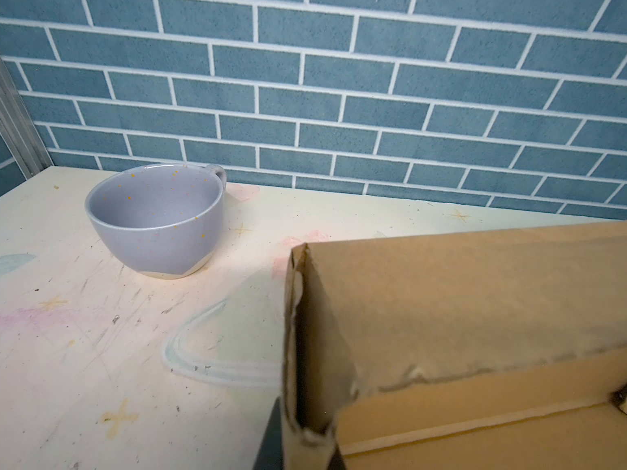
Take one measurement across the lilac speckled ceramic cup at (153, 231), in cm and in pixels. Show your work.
True size ≈ 12.3 cm
Edges: (151, 276), (157, 164)
Size in pixels = √((157 − 151)² + (276 − 164)²) = 112 px
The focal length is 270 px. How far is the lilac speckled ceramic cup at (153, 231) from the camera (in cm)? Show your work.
Distance = focal length × true size / size in pixels = 270 × 12.3 / 112 = 29.7 cm
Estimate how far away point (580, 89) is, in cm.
37.5
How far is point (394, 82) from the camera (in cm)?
37.7
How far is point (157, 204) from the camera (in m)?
0.327
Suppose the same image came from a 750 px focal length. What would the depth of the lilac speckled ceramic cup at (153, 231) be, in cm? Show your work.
Distance = focal length × true size / size in pixels = 750 × 12.3 / 112 = 82.4 cm
